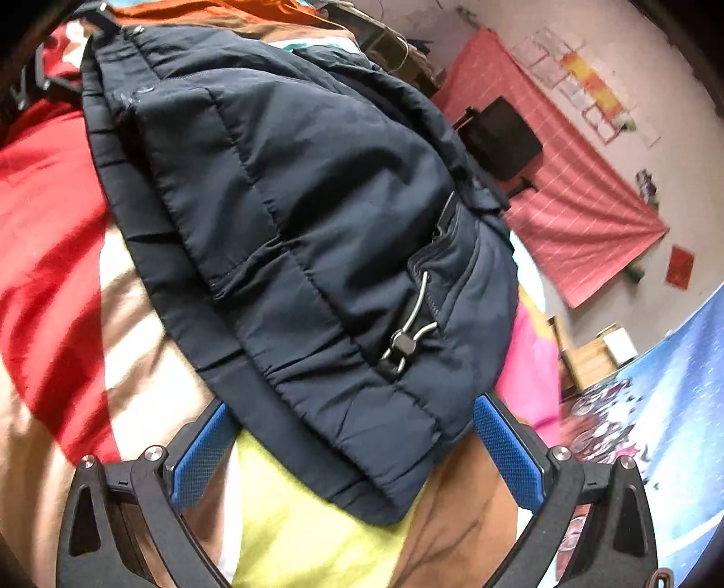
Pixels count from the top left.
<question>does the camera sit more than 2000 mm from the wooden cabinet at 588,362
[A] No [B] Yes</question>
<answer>A</answer>
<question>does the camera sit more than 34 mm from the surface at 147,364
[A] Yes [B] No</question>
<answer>A</answer>
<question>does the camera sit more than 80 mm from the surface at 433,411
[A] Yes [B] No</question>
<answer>A</answer>
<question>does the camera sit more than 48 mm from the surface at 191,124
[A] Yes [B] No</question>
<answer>A</answer>
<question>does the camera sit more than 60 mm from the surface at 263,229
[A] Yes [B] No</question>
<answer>A</answer>
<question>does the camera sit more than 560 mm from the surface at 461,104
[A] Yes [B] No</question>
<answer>A</answer>
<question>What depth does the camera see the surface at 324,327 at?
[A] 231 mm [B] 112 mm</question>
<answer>B</answer>
